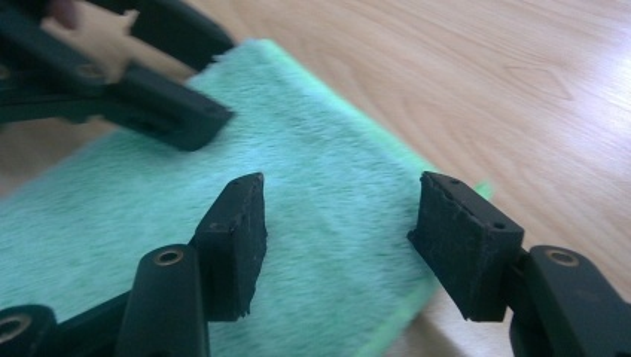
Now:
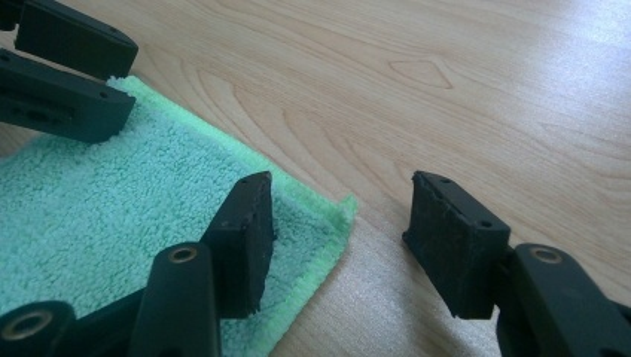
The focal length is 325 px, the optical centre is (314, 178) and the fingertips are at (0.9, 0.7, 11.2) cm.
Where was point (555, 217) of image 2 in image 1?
out of view
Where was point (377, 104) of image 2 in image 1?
[495, 106]
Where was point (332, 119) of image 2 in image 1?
[452, 114]
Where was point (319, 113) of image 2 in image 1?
[438, 106]
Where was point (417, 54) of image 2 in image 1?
[533, 62]
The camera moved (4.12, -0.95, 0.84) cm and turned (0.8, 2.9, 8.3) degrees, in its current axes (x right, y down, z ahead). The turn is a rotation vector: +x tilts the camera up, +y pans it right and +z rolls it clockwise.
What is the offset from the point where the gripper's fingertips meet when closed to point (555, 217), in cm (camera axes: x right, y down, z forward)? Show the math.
In image 1: out of view, so can't triangulate
Depth ≈ 10.9 cm
Right of the camera = (x − centre x) × depth / focal length = (555 − 314) × 10.9 / 325 = 8.1 cm
Down from the camera = (y − centre y) × depth / focal length = (217 − 178) × 10.9 / 325 = 1.3 cm
From the fingertips = (right, down, depth) − fingertips = (8.1, 1.3, 10.9) − (0.9, 0.7, 11.2) = (7.2, 0.6, -0.3) cm
Between the fingers? no
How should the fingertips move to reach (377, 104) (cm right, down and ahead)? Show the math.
In image 1: (495, 106)
Lens distortion: small
Without the rotation = (495, 106) rotated by (-0.8, -2.9, -8.3) degrees = (462, 89)
Disparity in x = 462 − 377 = 85 px
Pixels from centre = 462 − 314 = 148 px
Depth = (focal length × move right − pixels from centre × move ahead) / disparity = (325 × 4.12 − 148 × 0.84) / 85 = (1339 − 124.32) / 85 = 1214.68 / 85 = 14.3 cm
Right of the camera = (x − centre x) × depth / focal length = (377 − 314) × 14.3 / 325 = 2.8 cm
Down from the camera = (y − centre y) × depth / focal length = (104 − 178) × 14.3 / 325 = -3.3 cm
From the fingertips = (right, down, depth) − fingertips = (2.8, -3.3, 14.3) − (0.9, 0.7, 11.2) = (1.9, -4.0, 3.1) cm
Between the fingers? no
